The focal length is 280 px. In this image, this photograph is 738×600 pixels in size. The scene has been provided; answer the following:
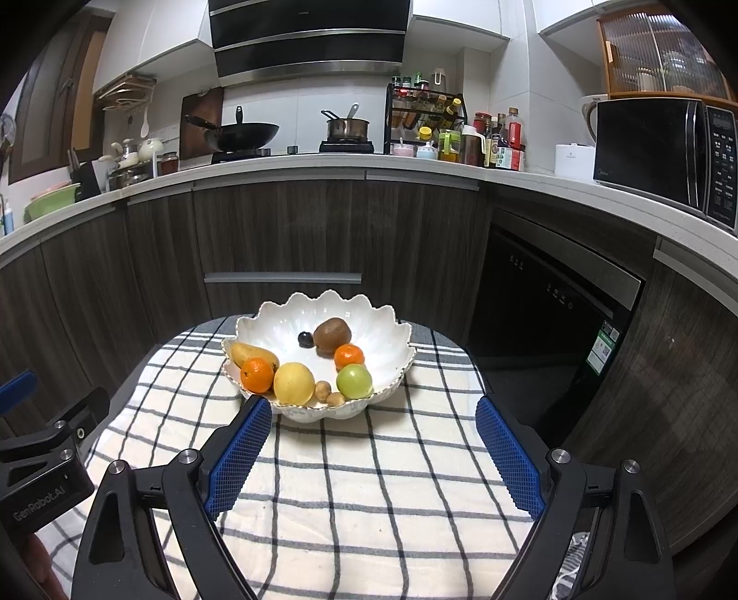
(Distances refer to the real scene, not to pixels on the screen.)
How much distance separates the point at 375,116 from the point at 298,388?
132.4 centimetres

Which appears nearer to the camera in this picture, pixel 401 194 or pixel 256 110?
pixel 401 194

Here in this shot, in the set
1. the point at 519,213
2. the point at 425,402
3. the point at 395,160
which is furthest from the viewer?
the point at 395,160

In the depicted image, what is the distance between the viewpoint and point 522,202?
2.007 feet

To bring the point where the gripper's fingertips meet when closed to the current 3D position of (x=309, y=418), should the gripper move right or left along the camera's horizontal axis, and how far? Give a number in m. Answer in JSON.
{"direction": "left", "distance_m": 0.075}

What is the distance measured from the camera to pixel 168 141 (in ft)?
3.46

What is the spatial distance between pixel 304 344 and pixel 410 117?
1.11 meters

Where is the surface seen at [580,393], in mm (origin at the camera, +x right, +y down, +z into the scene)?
(385, 140, 413)

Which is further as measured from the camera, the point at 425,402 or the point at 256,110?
the point at 256,110

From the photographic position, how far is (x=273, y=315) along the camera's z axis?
0.49 metres

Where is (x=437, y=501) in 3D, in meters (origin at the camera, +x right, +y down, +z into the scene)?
(0.070, 0.199, 0.259)

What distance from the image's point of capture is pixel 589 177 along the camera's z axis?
1.883 ft

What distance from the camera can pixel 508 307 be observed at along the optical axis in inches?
28.71

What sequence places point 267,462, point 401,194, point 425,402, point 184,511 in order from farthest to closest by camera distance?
point 401,194, point 425,402, point 267,462, point 184,511

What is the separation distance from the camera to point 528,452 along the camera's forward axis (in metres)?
0.07

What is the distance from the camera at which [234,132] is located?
0.80m

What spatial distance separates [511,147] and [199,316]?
1317 millimetres

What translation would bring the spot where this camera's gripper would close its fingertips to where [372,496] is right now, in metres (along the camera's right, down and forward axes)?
(-0.002, 0.157, 0.136)

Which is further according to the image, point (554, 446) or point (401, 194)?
point (401, 194)

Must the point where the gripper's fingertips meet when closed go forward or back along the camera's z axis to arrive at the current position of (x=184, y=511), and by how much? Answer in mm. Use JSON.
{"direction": "back", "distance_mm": 83}

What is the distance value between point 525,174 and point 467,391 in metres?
0.51

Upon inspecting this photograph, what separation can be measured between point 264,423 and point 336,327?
0.35m

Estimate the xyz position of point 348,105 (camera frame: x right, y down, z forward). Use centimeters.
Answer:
(-12.2, -102.3, 109.4)

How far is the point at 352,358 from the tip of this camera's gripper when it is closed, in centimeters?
29.1

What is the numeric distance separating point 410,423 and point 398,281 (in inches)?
25.64

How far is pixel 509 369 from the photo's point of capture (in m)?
0.72

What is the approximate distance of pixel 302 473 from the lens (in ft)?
0.94
